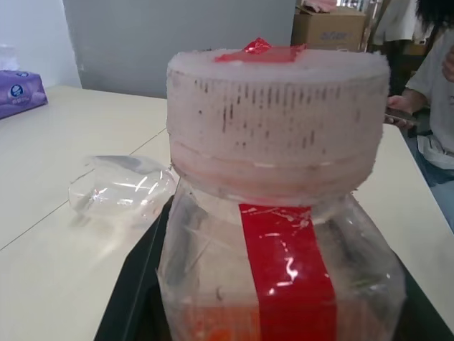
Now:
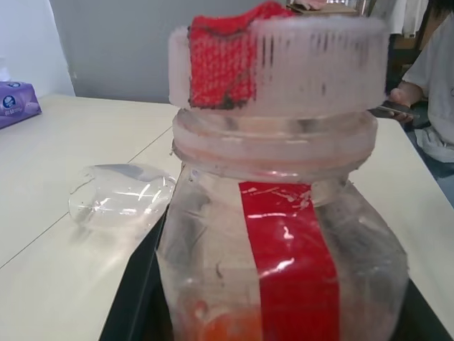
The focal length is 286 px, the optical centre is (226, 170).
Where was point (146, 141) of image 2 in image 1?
[148, 135]
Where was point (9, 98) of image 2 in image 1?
[17, 87]
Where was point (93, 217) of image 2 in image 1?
[92, 205]
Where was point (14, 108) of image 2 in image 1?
[21, 97]
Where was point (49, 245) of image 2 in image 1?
[48, 230]
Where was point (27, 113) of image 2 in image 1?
[34, 102]
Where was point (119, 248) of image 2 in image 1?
[115, 236]
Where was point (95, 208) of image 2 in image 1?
[94, 197]
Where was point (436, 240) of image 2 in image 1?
[424, 243]
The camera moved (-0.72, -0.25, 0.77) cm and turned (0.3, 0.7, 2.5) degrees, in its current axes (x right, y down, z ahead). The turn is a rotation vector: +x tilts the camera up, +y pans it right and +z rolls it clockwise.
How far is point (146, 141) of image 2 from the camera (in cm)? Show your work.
In image 1: (148, 135)
Lens distortion: small
Without the rotation = (148, 135) rotated by (-0.3, -0.7, -2.5) degrees = (143, 140)
Shift in x = 143 − 146 = -3 px, too small to triangulate
Estimated depth ≈ 46.1 cm
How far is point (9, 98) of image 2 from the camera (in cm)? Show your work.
In image 1: (17, 87)
Lens distortion: small
Without the rotation = (17, 87) rotated by (-0.3, -0.7, -2.5) degrees = (8, 97)
Shift in x = 8 − 9 = -1 px, too small to triangulate
Estimated depth ≈ 52.9 cm
